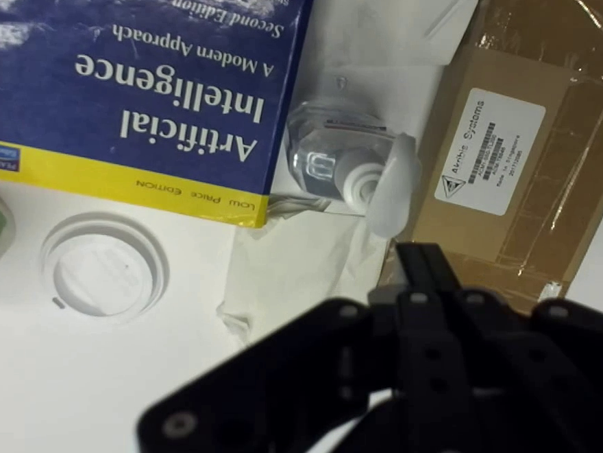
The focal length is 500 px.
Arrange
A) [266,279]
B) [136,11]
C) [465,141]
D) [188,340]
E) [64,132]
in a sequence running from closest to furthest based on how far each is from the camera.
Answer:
[136,11] < [64,132] < [465,141] < [266,279] < [188,340]

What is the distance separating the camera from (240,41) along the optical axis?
0.981 ft

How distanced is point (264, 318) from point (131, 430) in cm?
16.6

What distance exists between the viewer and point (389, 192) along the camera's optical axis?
208 millimetres

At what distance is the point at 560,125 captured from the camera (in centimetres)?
32.2

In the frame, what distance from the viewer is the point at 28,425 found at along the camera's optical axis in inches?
17.38

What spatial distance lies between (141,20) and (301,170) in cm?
12.6

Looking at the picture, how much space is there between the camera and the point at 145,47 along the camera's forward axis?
0.968 feet

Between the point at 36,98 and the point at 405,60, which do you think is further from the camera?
the point at 405,60

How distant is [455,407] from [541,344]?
2.9 cm

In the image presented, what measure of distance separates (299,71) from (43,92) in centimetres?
15.8

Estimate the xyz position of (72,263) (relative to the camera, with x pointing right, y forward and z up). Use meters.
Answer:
(-0.165, 0.372, -0.026)

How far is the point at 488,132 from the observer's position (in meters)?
0.33

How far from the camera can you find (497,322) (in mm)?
115

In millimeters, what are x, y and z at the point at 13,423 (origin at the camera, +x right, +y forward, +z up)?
(-243, 439, -167)

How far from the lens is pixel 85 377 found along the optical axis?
1.402 ft

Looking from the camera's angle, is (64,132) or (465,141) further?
(465,141)

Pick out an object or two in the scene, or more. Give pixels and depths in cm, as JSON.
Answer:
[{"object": "cardboard box", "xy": [557, 131], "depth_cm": 32.3}]
